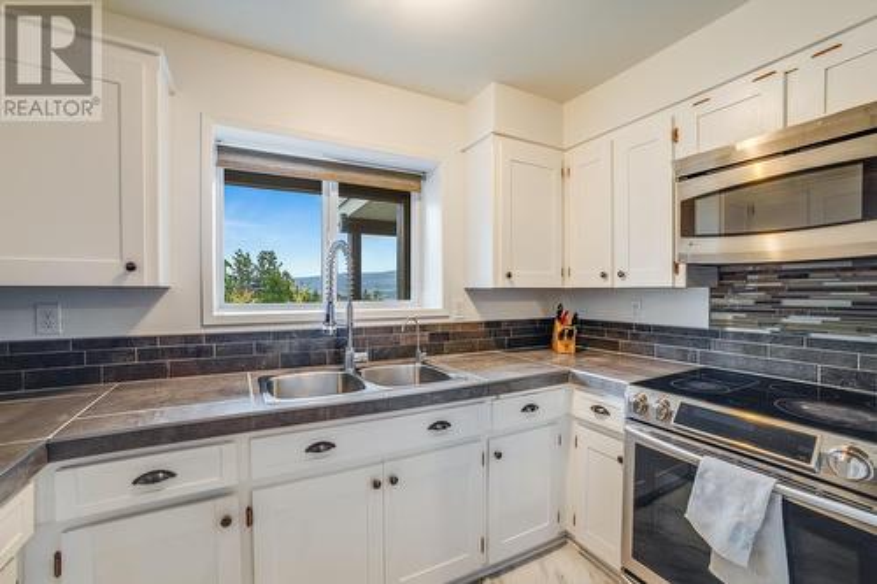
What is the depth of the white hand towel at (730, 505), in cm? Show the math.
Edges: (743, 467), (714, 553)
True span ≈ 27.8 cm
Apparent span = √((743 − 714)² + (553 − 467)²) = 91 px
Focal length ≈ 390 px
Depth = focal length × true span / apparent span = 390 × 27.8 / 91 = 119.1 cm
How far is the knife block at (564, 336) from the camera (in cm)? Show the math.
Edges: (564, 324), (564, 354)
True span ≈ 19.0 cm
Apparent span = 354 − 324 = 30 px
Depth = focal length × true span / apparent span = 390 × 19.0 / 30 = 247.0 cm
